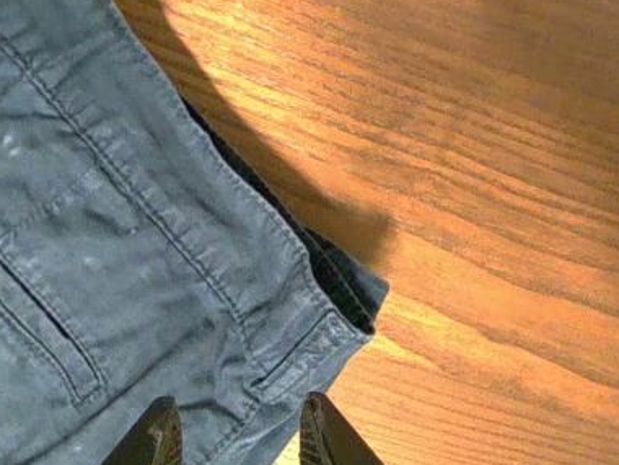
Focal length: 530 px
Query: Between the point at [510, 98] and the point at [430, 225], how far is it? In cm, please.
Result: 6.2
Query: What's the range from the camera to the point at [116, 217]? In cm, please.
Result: 20.2
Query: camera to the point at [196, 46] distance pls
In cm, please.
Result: 21.7
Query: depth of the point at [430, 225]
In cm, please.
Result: 23.3
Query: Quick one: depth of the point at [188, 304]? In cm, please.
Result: 21.1
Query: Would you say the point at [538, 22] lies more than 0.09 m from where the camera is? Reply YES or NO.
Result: YES.
